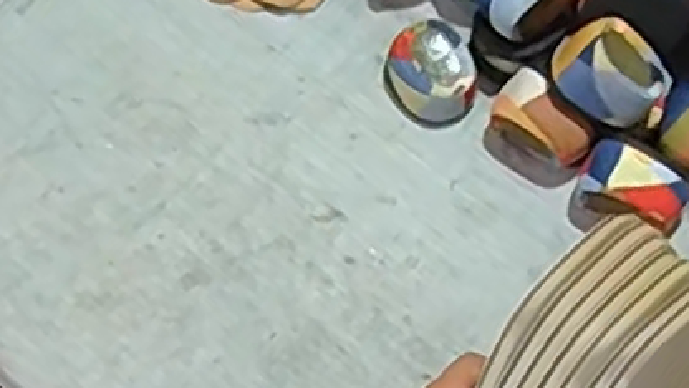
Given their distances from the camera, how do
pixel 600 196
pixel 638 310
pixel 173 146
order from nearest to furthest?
pixel 638 310 < pixel 600 196 < pixel 173 146

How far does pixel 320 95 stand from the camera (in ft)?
2.152

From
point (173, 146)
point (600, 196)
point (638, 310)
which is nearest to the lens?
point (638, 310)

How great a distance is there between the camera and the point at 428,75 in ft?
2.053

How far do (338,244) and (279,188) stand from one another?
53 millimetres

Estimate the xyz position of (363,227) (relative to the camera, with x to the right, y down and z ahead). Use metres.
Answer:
(0.012, 0.021, 0.617)

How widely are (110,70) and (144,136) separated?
0.056m

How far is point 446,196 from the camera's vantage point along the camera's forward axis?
0.627 m

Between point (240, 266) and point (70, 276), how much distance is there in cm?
10.4

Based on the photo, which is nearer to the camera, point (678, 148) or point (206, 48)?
point (678, 148)

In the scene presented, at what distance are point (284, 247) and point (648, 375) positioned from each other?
0.739ft

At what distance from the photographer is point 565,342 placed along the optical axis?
500mm

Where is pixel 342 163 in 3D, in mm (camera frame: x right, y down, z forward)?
(-2, -19, 635)

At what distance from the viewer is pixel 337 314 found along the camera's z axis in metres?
0.597

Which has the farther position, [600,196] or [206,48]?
[206,48]

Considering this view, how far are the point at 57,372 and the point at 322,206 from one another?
0.611ft

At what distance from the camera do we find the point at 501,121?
2.091ft

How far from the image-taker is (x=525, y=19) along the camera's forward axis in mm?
614

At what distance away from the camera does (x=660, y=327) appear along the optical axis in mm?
499

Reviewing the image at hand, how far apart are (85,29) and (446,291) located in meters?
0.299

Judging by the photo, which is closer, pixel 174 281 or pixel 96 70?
pixel 174 281

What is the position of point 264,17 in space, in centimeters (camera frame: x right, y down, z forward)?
(-5.4, -11.9, 68.2)

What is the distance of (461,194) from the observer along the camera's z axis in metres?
0.627
